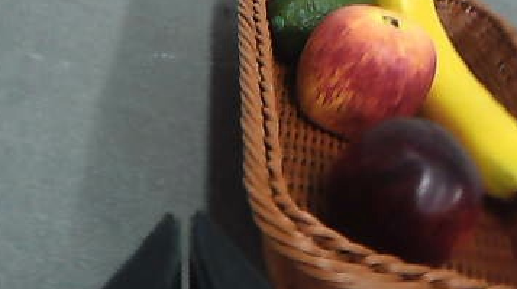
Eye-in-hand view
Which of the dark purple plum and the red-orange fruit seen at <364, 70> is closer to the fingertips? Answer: The dark purple plum.
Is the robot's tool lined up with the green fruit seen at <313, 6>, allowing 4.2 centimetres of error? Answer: No.
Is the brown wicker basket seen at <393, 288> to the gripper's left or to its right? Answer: Right.
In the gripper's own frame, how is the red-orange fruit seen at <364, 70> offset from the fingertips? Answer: Right: 8.8 centimetres; down: 4.3 centimetres; forward: 20.5 centimetres.
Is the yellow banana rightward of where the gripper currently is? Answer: Yes.
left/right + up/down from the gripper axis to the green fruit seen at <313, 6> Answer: Right: 7.4 centimetres; down: 2.7 centimetres.
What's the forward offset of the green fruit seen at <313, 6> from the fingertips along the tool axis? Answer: 27.4 centimetres.
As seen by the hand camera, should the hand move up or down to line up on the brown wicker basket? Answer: Down.
